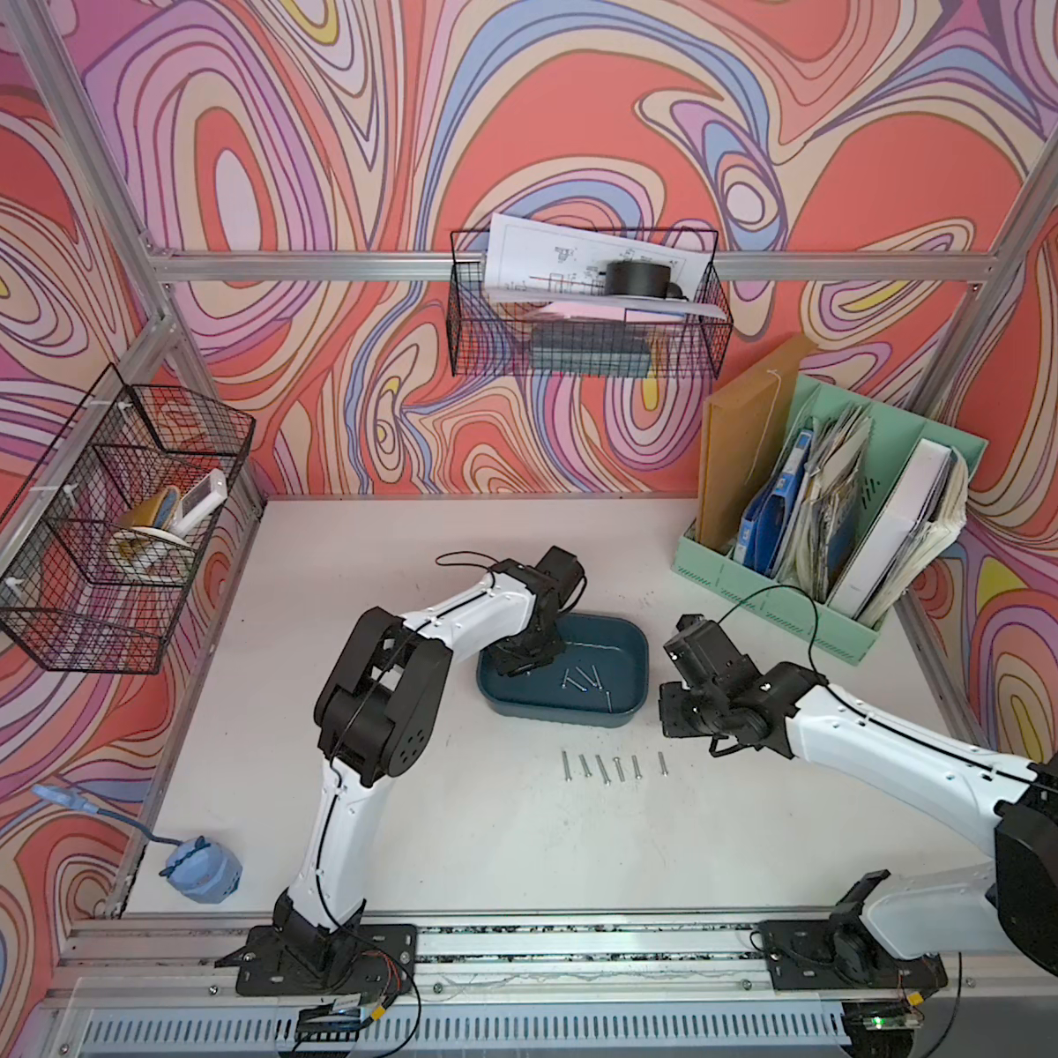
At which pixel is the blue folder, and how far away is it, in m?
(763, 529), 0.994 m
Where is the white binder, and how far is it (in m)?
(919, 487), 0.873 m
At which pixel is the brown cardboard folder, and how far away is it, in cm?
(741, 424), 88.6 cm
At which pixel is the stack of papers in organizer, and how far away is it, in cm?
(838, 437), 95.0 cm
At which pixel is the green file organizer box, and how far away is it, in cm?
(829, 512), 91.0 cm
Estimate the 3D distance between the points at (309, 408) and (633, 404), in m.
0.558
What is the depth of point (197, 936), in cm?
78.0
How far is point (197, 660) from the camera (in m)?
1.061
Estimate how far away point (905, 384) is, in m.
1.089
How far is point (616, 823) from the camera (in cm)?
86.0
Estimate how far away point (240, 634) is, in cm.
105.6
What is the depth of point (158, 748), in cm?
96.2
